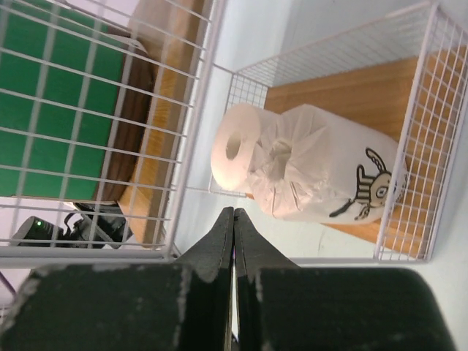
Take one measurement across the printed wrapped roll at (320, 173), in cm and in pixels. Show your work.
True size ≈ 9.1 cm
Edges: (311, 221), (333, 114)
Size in pixels = √((333 − 311)² + (221 − 114)²) = 109 px
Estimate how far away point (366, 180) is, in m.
0.23
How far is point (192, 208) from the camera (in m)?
0.71
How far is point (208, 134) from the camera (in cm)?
69.4
